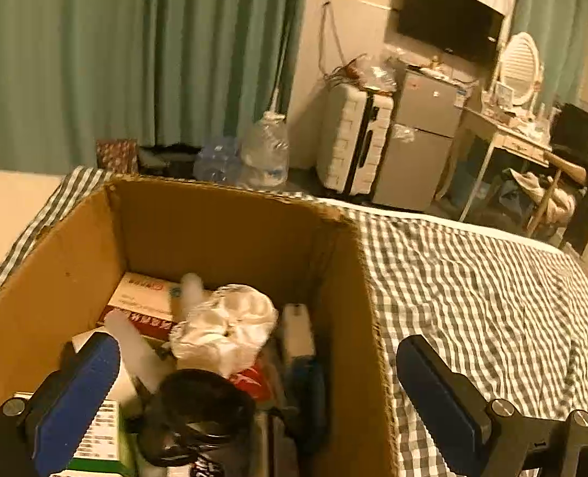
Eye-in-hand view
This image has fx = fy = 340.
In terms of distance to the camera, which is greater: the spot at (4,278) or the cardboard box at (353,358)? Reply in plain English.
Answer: Looks like the spot at (4,278).
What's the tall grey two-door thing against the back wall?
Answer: a small fridge
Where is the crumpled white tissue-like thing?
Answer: It's in the open box, among the other items.
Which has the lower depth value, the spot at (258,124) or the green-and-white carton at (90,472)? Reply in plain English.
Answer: The green-and-white carton at (90,472), it seems.
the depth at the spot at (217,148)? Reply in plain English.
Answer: Roughly 164.7 cm.
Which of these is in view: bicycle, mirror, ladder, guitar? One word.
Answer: Mirror
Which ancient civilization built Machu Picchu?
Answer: The Inca built Machu Picchu in the 15th century.
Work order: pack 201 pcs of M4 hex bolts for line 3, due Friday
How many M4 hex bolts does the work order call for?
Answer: 201 pcs
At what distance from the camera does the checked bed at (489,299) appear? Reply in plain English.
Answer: The camera is 45.0 cm from the checked bed at (489,299).
